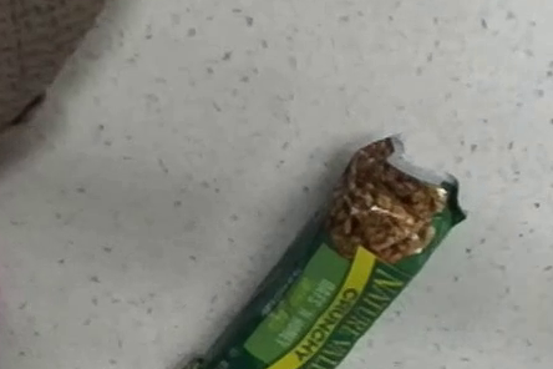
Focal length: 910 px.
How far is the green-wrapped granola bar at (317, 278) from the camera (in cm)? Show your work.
Real size ≈ 4.1 cm
Endpoints: (285, 252), (373, 322)
Apparent size = √((373 - 285)² + (322 - 252)²) = 112 px
Depth = focal length · real size / apparent size = 910 · 4.1 / 112 = 33.3 cm
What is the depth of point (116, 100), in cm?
32.2
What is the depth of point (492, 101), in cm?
32.7
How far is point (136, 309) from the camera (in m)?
0.358
